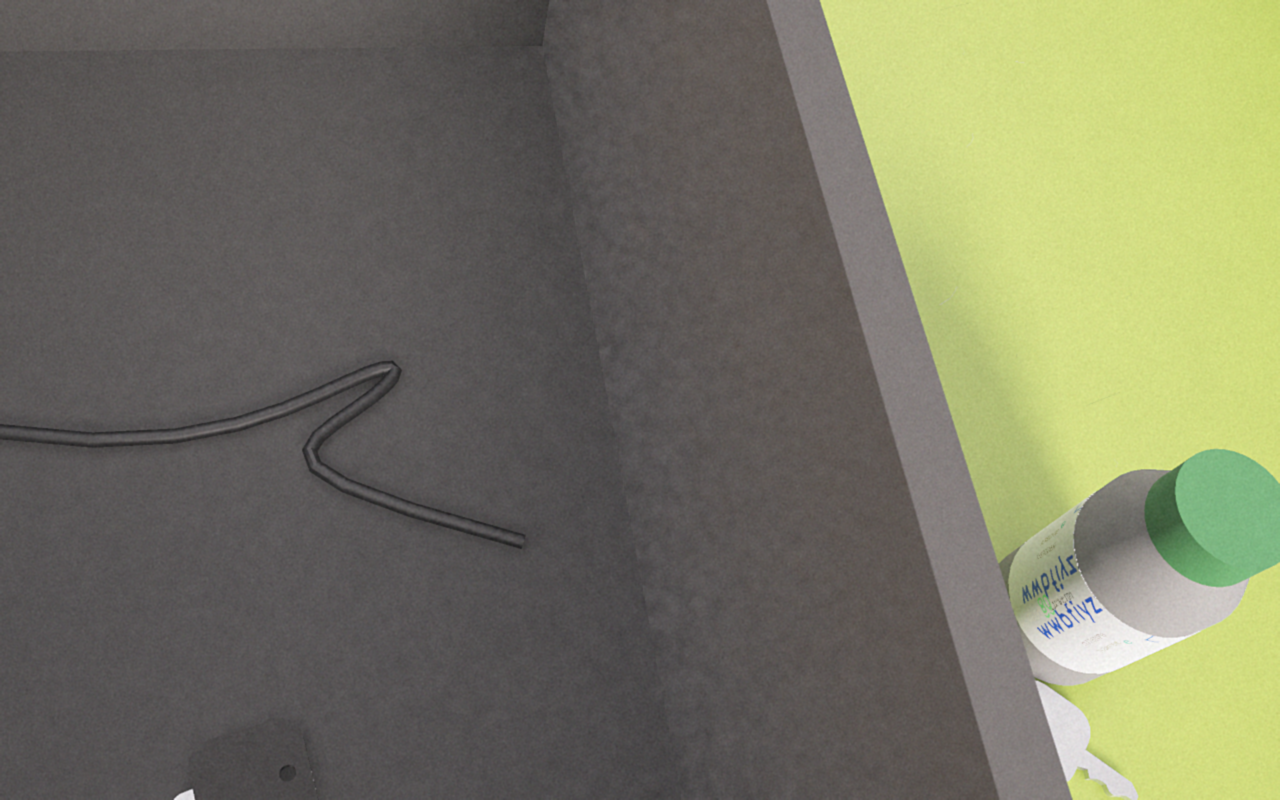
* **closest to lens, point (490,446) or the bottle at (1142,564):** bottle at (1142,564)
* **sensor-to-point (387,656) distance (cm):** 30.8
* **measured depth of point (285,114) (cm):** 37.7
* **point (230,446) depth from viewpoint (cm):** 32.5
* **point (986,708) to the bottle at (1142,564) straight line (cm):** 15.1
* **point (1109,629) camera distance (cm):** 30.1
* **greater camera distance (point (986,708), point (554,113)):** point (554,113)
